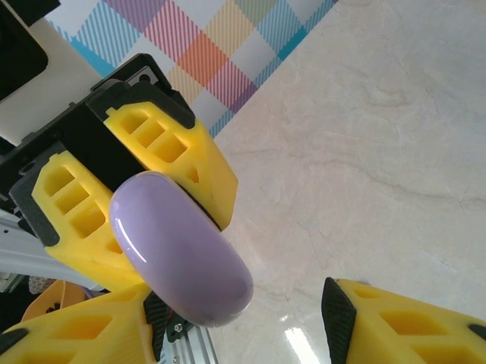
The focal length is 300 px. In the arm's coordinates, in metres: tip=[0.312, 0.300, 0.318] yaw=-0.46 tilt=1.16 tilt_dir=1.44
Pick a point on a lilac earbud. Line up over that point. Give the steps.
Lilac earbud: at (172, 244)
Spot straight below the gripper: (244, 295)
Offset right in the picture ≈ 0.003 m
Offset up in the picture ≈ 0.005 m
Picture right, in the arm's axes = (cos(yaw), sin(yaw)) = (cos(-0.46), sin(-0.46)) = (0.896, -0.444)
Picture up, in the arm's axes = (-sin(yaw), cos(yaw)) = (0.444, 0.896)
Move = offset right · picture right + offset up · picture up = 0.003 · (0.896, -0.444) + 0.005 · (0.444, 0.896) = (0.005, 0.003) m
Goal = tip + move = (0.312, 0.300) + (0.005, 0.003) = (0.317, 0.303) m
Length of the move = √(0.005² + 0.003²) = 0.006 m
Lined up before the move (within 0.02 m)? 0.006 < 0.02, so yes
